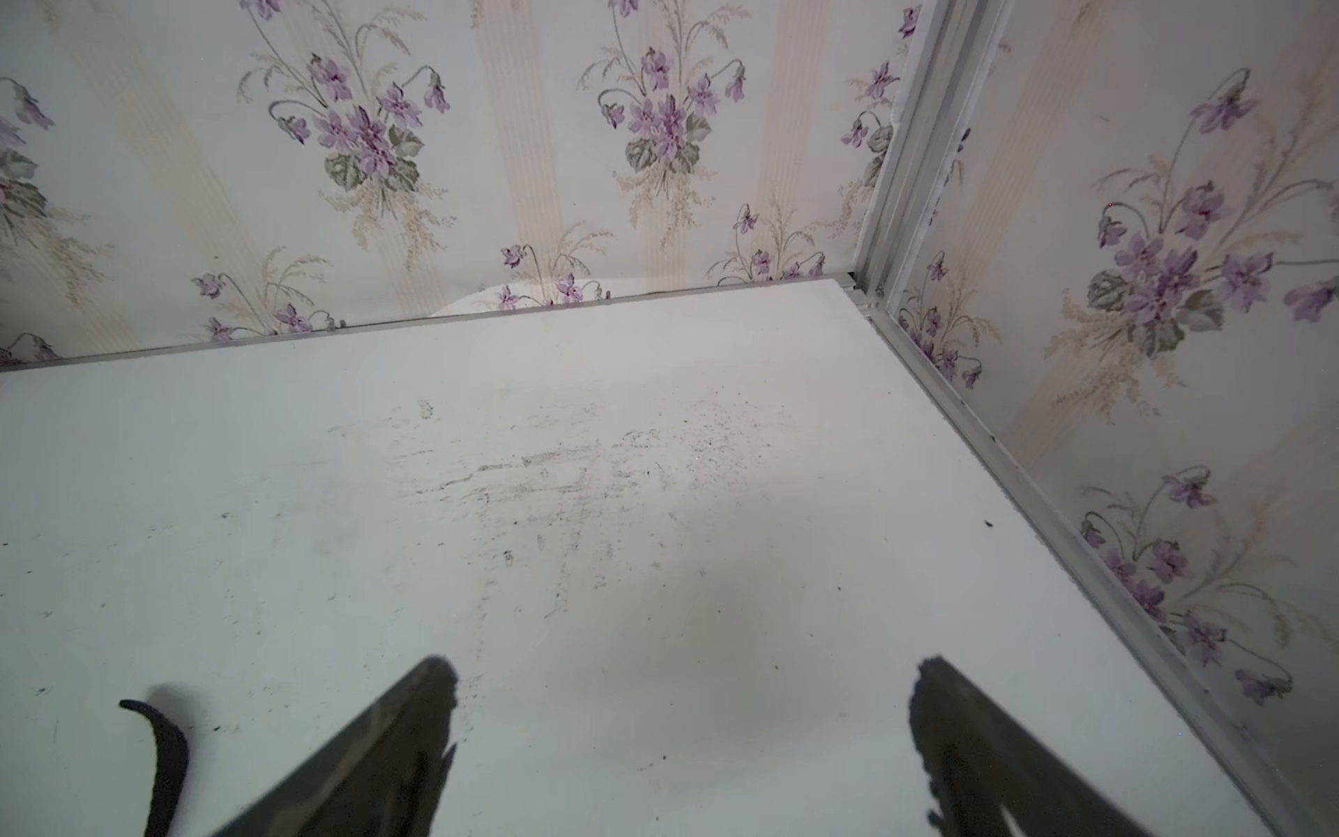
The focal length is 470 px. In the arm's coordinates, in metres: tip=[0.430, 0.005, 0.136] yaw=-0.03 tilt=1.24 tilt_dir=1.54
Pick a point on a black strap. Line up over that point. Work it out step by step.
Black strap: at (162, 752)
Going straight down, the gripper lands at: (667, 798)
Error right in the picture ≈ -0.210 m
Error up in the picture ≈ 0.011 m
Picture right, in the arm's axes = (cos(yaw), sin(yaw)) = (cos(-0.03), sin(-0.03)) = (1.000, -0.030)
Picture up, in the arm's axes = (-sin(yaw), cos(yaw)) = (0.030, 1.000)
Move = error right × picture right + error up × picture up = -0.210 × (1.000, -0.030) + 0.011 × (0.030, 1.000) = (-0.210, 0.017) m
Target = tip + move = (0.430, 0.005) + (-0.210, 0.017) = (0.220, 0.022) m
Length of the move = √((-0.210)² + 0.017²) = 0.211 m
Lined up already (within 0.02 m)? 0.211 ≥ 0.02, so no
